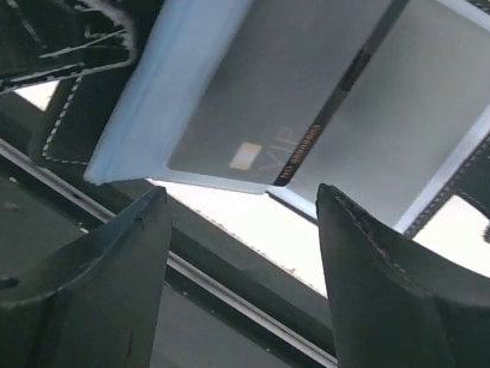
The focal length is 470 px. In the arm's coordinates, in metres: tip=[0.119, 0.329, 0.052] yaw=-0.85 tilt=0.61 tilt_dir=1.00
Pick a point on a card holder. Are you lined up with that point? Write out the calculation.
Card holder: at (163, 74)
Going straight down, the gripper lands at: (258, 167)
Gap right in the image ≈ -0.019 m
Gap up in the image ≈ 0.039 m
Image right, in the arm's axes = (cos(yaw), sin(yaw)) = (cos(-0.85), sin(-0.85)) = (0.660, -0.751)
Image up, in the arm's axes = (-sin(yaw), cos(yaw)) = (0.751, 0.660)
Move = gap right · image right + gap up · image up = -0.019 · (0.660, -0.751) + 0.039 · (0.751, 0.660) = (0.017, 0.040) m
Goal = tip + move = (0.119, 0.329) + (0.017, 0.040) = (0.136, 0.369) m
Length of the move = √(0.017² + 0.040²) = 0.043 m
Lined up (within 0.02 m)? 0.043 ≥ 0.02, so no
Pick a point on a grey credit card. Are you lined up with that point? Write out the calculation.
Grey credit card: at (325, 74)
Going straight down, the gripper lands at: (258, 167)
Gap right in the image ≈ 0.022 m
Gap up in the image ≈ 0.033 m
Image right, in the arm's axes = (cos(yaw), sin(yaw)) = (cos(-0.85), sin(-0.85)) = (0.660, -0.751)
Image up, in the arm's axes = (-sin(yaw), cos(yaw)) = (0.751, 0.660)
Move = gap right · image right + gap up · image up = 0.022 · (0.660, -0.751) + 0.033 · (0.751, 0.660) = (0.039, 0.005) m
Goal = tip + move = (0.119, 0.329) + (0.039, 0.005) = (0.158, 0.334) m
Length of the move = √(0.039² + 0.005²) = 0.039 m
Lined up (within 0.02 m)? 0.039 ≥ 0.02, so no
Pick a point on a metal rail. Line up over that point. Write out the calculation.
Metal rail: at (223, 284)
Going straight down, the gripper lands at: (258, 167)
Gap right in the image ≈ -0.022 m
Gap up in the image ≈ -0.070 m
Image right, in the arm's axes = (cos(yaw), sin(yaw)) = (cos(-0.85), sin(-0.85)) = (0.660, -0.751)
Image up, in the arm's axes = (-sin(yaw), cos(yaw)) = (0.751, 0.660)
Move = gap right · image right + gap up · image up = -0.022 · (0.660, -0.751) + (-0.070) · (0.751, 0.660) = (-0.067, -0.030) m
Goal = tip + move = (0.119, 0.329) + (-0.067, -0.030) = (0.052, 0.299) m
Length of the move = √((-0.067)² + (-0.030)²) = 0.073 m
Lined up before moving (within 0.02 m)? 0.073 ≥ 0.02, so no
